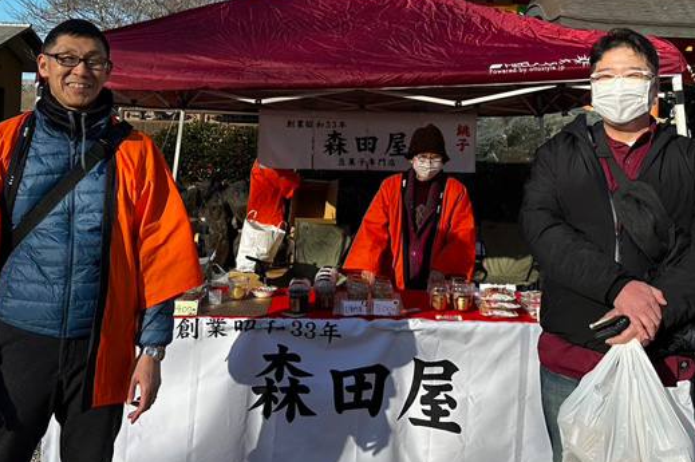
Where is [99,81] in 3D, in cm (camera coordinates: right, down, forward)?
(-68, -41, 180)

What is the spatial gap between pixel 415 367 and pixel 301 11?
9.06 feet

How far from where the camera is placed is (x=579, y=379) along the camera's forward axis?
1.74 meters

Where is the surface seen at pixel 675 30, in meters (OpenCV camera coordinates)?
(4.77, -2.92, 9.31)

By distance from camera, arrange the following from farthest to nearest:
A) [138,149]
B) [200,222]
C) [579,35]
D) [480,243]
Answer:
[480,243] > [200,222] > [579,35] > [138,149]

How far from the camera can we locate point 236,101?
19.0ft

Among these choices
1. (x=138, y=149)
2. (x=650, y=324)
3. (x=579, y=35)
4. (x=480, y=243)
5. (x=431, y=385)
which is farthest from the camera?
(x=480, y=243)

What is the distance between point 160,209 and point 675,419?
1465 millimetres

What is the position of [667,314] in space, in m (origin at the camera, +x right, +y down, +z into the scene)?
(0.78, 0.20, 1.55)

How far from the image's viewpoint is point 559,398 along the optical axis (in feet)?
5.91

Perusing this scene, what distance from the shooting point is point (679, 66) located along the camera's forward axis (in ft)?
11.3

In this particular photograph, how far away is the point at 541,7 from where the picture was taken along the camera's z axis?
9494 mm

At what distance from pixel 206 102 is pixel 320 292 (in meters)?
3.39

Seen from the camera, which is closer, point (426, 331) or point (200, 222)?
point (426, 331)

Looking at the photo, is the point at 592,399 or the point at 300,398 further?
the point at 300,398

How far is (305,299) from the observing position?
2988 millimetres

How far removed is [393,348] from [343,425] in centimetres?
41

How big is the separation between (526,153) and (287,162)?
431 cm

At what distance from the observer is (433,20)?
433 cm

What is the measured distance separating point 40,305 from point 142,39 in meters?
2.75

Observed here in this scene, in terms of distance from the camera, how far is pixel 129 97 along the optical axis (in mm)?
5260

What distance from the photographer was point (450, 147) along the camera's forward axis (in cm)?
604

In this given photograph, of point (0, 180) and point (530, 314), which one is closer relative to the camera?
point (0, 180)
